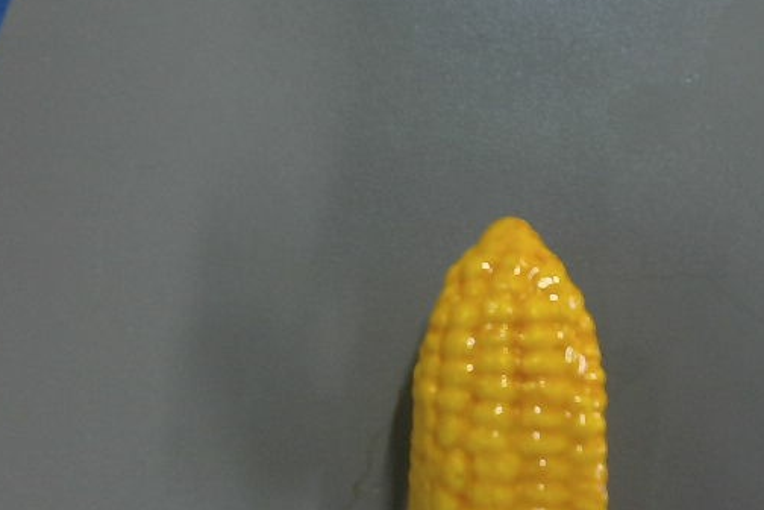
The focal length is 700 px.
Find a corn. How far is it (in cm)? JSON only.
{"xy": [508, 451], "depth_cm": 13.2}
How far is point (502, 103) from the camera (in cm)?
17.9
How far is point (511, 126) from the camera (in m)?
0.179
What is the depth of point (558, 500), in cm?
13.2
